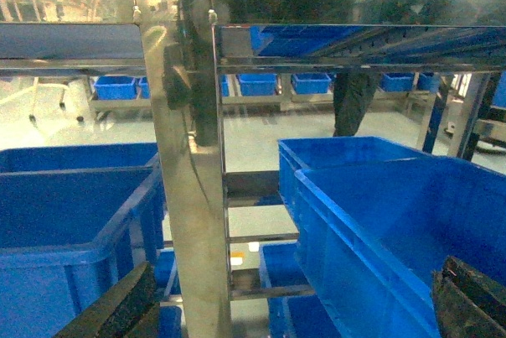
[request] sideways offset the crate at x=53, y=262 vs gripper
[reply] Around 21 cm left.
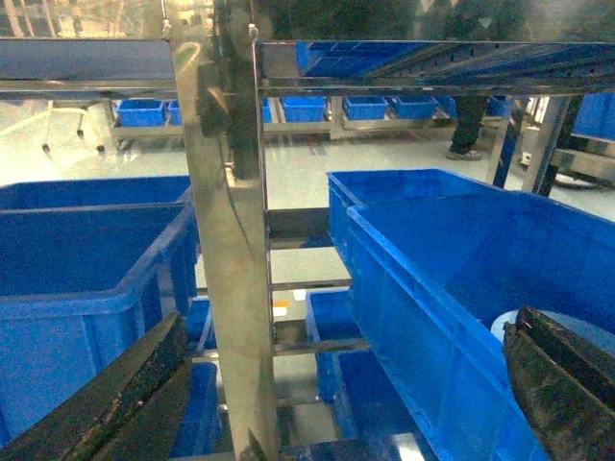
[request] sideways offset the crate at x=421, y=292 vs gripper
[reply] Around 9 cm right.
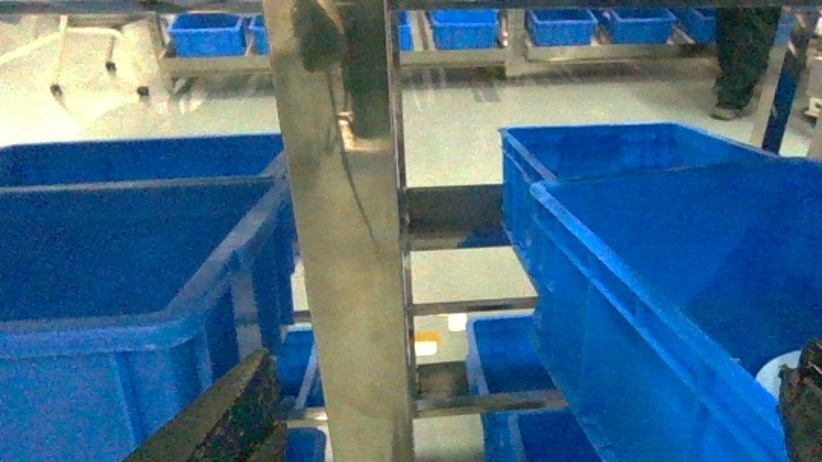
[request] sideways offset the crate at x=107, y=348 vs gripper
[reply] Around 21 cm left.
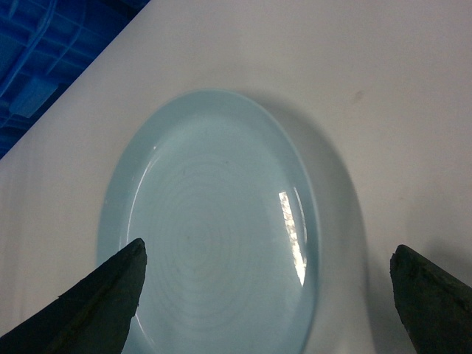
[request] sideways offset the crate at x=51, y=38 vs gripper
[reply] Around 22 cm left.
